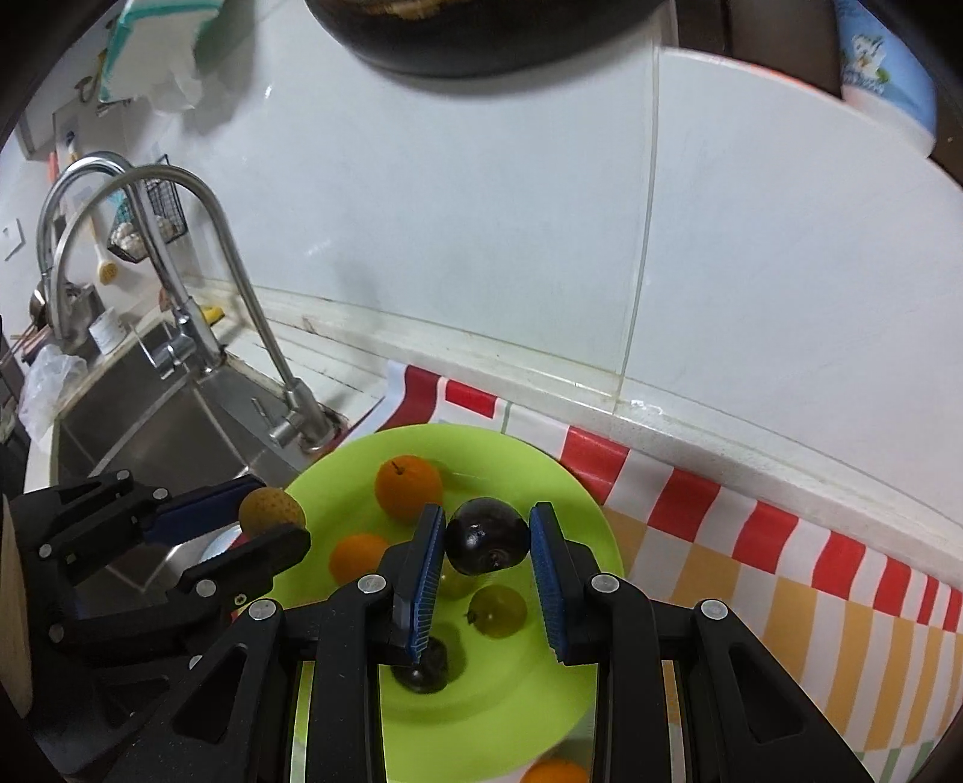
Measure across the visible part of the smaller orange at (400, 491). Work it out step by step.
Actual span ≈ 3.9 cm
Endpoints: (381, 506), (434, 466)
Span in the image = √((434 − 381)² + (506 − 466)²) = 66 px
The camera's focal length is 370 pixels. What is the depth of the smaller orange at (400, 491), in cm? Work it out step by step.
Distance from the camera = focal length × actual span ÷ span in the image = 370 × 3.9 ÷ 66 = 21.9 cm
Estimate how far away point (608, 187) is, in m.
0.143
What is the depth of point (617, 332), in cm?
19.5
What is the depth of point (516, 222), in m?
0.181
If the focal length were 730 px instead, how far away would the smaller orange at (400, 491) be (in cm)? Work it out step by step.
Distance from the camera = focal length × actual span ÷ span in the image = 730 × 3.9 ÷ 66 = 43.1 cm
